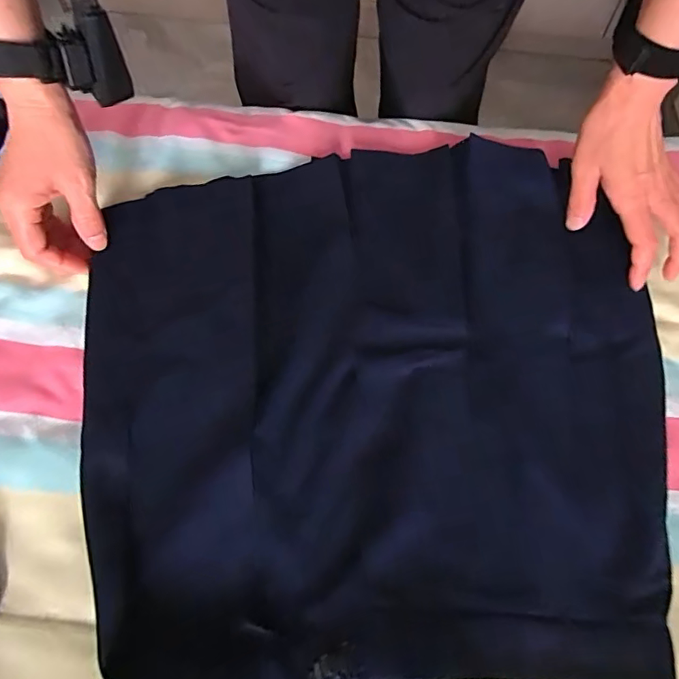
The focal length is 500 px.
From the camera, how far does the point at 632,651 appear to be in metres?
0.307

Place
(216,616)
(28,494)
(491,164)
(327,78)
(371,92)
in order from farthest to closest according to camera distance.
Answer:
(371,92) → (327,78) → (491,164) → (28,494) → (216,616)

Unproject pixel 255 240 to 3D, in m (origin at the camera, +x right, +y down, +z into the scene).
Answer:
(-0.068, -0.086, 0.414)

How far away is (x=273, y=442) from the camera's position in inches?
14.41

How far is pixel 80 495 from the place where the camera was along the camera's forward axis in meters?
0.359

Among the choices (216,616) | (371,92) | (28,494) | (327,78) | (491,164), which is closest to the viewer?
(216,616)

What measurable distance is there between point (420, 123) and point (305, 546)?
40.0cm

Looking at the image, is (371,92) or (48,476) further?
(371,92)

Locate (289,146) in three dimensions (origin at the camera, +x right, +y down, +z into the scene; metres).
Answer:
(-0.049, -0.197, 0.482)

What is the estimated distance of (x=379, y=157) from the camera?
1.492 ft

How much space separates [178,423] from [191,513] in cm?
6.0

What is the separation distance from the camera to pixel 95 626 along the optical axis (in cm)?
33.0

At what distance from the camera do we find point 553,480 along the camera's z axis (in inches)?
13.13

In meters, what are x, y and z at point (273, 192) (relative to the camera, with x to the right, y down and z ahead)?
(-0.057, -0.135, 0.438)

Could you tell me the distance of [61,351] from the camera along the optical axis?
0.397 m

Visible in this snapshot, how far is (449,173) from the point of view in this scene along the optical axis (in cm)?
43.9

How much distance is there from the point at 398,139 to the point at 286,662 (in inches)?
17.00

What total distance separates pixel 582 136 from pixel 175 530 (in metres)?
0.402

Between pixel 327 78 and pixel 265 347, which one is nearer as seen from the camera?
pixel 265 347

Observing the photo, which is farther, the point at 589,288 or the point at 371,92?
the point at 371,92

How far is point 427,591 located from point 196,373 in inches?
8.33

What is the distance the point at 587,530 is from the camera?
1.071 ft

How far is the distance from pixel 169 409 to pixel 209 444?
39mm
